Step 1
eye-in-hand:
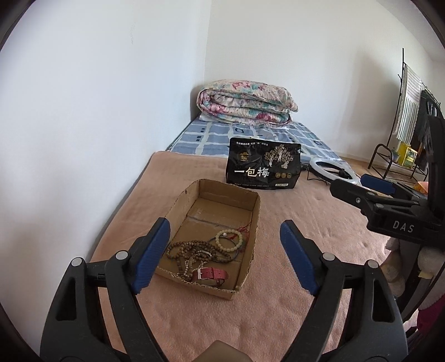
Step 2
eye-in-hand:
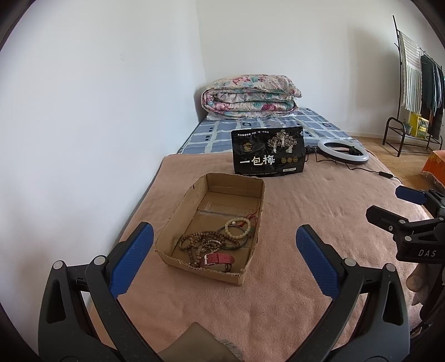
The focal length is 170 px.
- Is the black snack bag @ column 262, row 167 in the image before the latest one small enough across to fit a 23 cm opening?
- Yes.
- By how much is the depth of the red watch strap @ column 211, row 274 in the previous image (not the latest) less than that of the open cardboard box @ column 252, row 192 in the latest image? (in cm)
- 21.8 cm.
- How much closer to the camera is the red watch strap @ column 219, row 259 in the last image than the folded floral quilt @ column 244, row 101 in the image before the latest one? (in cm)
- 88.8 cm.
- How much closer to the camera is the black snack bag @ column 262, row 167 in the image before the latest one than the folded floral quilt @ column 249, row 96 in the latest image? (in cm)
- 61.6 cm.
